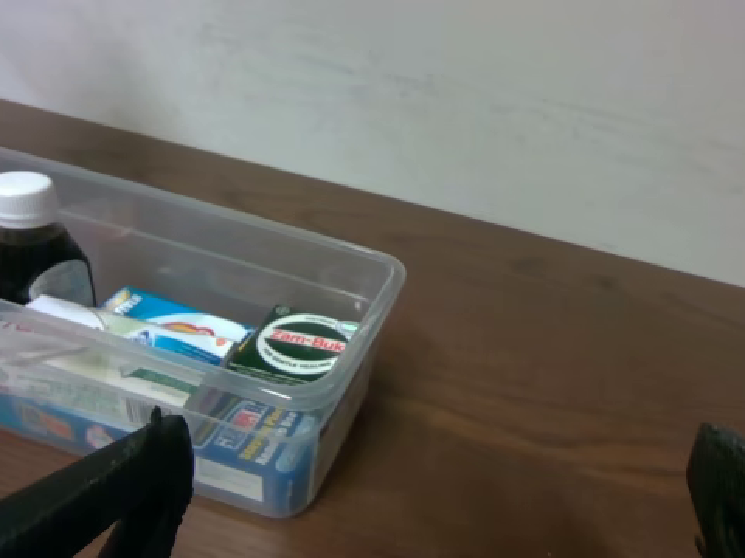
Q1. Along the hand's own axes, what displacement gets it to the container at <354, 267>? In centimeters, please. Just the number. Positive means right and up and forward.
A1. (-5.5, -5.5, 21.9)

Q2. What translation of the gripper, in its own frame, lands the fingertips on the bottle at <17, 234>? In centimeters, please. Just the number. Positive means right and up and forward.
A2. (-23.9, -2.4, 19.2)

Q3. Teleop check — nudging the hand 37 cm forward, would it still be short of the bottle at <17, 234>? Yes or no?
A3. no

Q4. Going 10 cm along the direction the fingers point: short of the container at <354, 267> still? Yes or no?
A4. yes

